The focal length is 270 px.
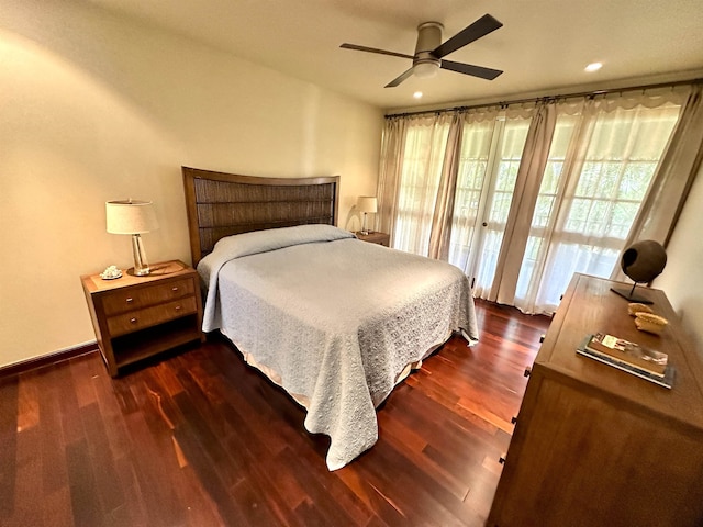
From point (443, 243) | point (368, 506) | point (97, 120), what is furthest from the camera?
point (443, 243)

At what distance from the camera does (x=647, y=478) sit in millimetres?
789

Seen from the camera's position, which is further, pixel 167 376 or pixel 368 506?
pixel 167 376

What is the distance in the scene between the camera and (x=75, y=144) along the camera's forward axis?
6.07 ft

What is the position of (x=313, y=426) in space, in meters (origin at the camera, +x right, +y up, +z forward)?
(-0.20, -0.87, 1.46)

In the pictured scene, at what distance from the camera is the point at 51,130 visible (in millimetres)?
1755

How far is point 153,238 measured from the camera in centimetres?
230

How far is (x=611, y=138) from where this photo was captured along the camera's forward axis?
2498mm

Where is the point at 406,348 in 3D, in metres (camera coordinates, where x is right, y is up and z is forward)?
(0.37, -0.57, 1.82)

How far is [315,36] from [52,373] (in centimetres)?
303

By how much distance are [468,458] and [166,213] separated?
279 centimetres

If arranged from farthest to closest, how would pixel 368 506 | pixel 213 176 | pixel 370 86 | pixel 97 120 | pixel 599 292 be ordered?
pixel 370 86, pixel 213 176, pixel 97 120, pixel 599 292, pixel 368 506

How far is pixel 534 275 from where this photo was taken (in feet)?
10.0

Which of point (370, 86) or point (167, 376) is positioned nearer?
point (167, 376)

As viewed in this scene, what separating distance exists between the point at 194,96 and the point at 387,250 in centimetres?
215

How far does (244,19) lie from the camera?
70.9 inches

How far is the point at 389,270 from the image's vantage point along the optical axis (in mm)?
2178

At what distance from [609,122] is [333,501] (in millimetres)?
3615

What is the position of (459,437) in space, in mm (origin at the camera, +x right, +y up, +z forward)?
(633, -1019, 1600)

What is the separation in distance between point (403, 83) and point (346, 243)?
1.74 meters

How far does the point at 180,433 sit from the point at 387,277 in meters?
1.58

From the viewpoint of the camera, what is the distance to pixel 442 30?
68.2 inches

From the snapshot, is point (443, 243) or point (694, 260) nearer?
point (694, 260)
